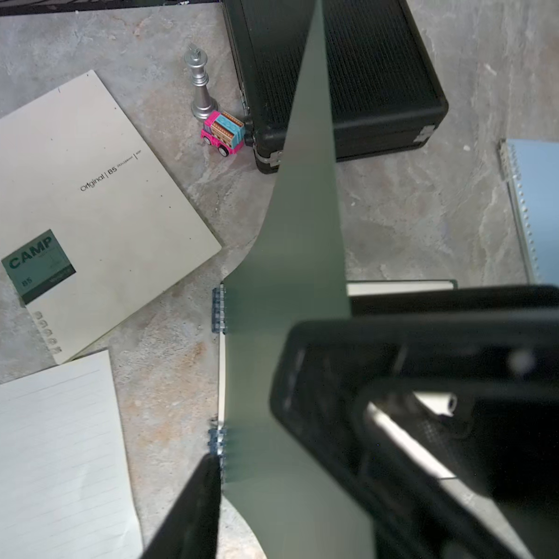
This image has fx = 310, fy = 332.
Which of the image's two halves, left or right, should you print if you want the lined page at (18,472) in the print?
left
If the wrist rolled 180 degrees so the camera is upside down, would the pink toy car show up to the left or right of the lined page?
left
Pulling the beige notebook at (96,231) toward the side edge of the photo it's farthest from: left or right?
right
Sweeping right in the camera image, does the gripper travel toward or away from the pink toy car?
away from
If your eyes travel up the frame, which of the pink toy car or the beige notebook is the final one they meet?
the pink toy car
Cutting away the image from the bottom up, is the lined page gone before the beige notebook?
yes
